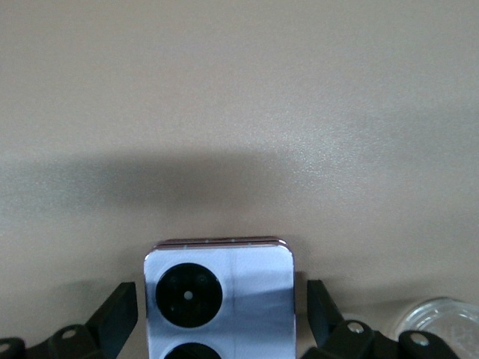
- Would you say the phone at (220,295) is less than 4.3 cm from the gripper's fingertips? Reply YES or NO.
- YES
